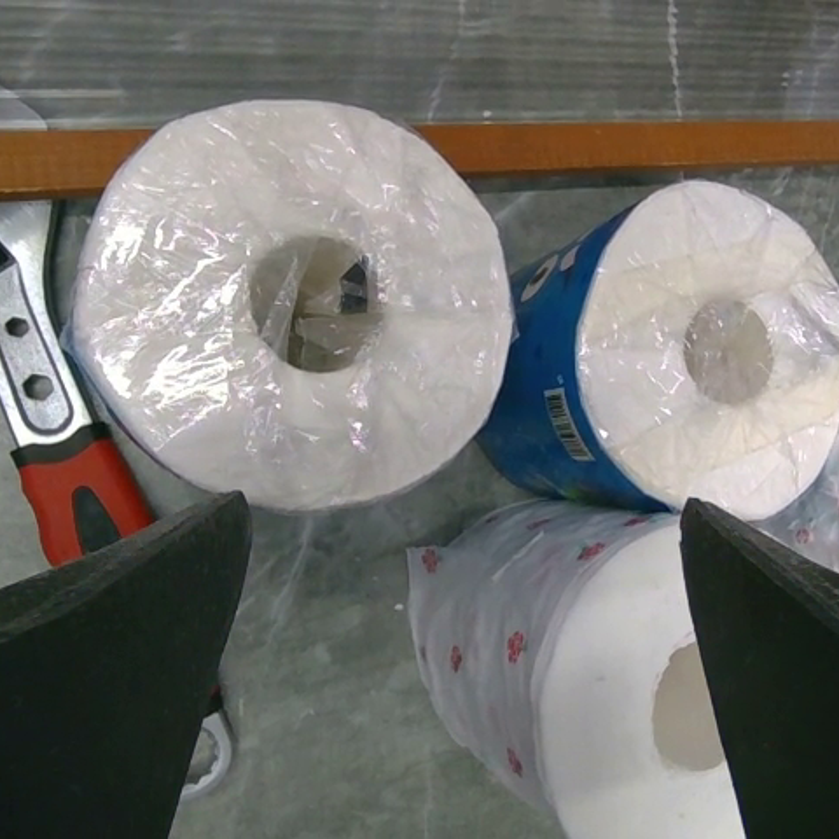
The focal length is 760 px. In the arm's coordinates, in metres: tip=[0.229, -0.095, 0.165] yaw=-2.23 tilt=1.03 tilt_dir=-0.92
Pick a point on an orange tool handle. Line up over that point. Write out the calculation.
Orange tool handle: pixel (79, 488)
Spot straight below the gripper: (392, 507)
Gap right in the picture ≈ -0.080 m
Gap up in the picture ≈ 0.004 m
Picture right, in the arm's axes = (cos(yaw), sin(yaw)) = (cos(-2.23), sin(-2.23)) = (-0.612, -0.790)
Picture up, in the arm's axes = (-sin(yaw), cos(yaw)) = (0.790, -0.612)
Move = gap right * picture right + gap up * picture up = -0.080 * (-0.612, -0.790) + 0.004 * (0.790, -0.612) = (0.052, 0.061) m
Goal = tip + move = (0.229, -0.095) + (0.052, 0.061) = (0.281, -0.034) m
Length of the move = sqrt(0.052^2 + 0.061^2) = 0.080 m
Lined up before moving (within 0.02 m)? 0.080 >= 0.02, so no
